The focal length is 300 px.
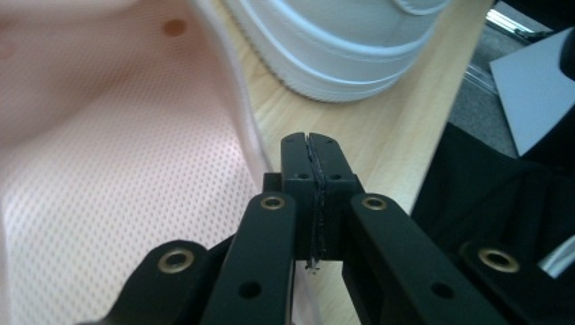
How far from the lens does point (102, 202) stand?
0.377 ft

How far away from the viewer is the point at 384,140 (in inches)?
6.02

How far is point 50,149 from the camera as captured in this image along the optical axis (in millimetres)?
119

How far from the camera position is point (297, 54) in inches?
5.18

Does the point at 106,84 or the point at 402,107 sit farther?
the point at 402,107

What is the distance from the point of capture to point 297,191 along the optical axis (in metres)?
0.083

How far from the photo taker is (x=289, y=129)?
144 mm

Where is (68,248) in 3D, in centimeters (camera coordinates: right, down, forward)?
(-8.0, 3.1, 10.7)

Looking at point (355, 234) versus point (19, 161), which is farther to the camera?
point (19, 161)

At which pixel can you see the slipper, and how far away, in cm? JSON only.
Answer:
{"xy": [122, 163], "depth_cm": 12.2}

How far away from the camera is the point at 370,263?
6.3 centimetres

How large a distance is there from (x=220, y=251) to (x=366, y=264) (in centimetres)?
3.5

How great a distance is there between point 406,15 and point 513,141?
1.289 meters

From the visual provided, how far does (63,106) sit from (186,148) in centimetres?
5.6

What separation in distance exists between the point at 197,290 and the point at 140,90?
11.4 cm

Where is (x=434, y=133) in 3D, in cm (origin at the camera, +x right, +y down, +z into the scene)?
(8.1, -1.6, 16.2)

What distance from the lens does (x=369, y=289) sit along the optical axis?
2.71 inches

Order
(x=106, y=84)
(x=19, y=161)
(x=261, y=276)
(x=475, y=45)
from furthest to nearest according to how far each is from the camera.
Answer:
(x=475, y=45) → (x=106, y=84) → (x=19, y=161) → (x=261, y=276)
